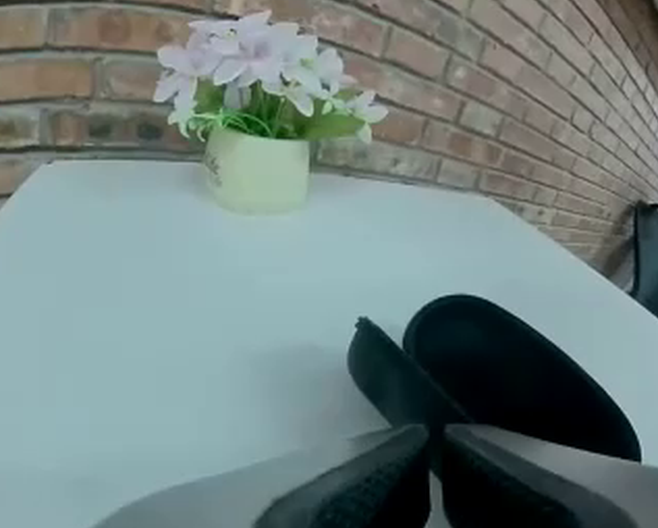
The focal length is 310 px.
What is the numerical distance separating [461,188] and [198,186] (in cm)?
49.6

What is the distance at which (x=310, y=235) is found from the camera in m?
0.331

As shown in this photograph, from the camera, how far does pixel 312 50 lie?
24.4cm

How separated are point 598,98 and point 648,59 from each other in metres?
0.301

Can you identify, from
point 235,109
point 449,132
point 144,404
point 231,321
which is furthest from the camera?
point 449,132

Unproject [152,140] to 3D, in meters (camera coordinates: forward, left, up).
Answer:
(0.396, 0.234, 0.156)

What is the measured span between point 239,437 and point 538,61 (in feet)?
2.469

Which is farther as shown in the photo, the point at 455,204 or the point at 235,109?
the point at 455,204

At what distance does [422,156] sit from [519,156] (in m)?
0.283

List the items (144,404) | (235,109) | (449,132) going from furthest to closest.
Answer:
(449,132) → (235,109) → (144,404)

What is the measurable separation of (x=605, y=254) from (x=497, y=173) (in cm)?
111.2

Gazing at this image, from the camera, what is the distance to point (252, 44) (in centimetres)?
23.7

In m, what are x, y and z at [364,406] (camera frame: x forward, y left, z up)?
(0.178, -0.018, -0.085)

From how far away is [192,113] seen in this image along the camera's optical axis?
0.827 feet

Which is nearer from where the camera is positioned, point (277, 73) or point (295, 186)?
point (277, 73)

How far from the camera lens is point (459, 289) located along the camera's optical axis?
304 mm

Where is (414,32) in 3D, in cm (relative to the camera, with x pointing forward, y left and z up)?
(40.6, -10.7, 35.3)

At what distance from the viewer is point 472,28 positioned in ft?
1.370

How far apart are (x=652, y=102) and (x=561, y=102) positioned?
1.953 ft

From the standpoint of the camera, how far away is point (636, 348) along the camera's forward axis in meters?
0.261

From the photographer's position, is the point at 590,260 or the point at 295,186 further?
the point at 590,260

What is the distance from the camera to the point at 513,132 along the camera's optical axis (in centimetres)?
56.9

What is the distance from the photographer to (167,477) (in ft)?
0.430
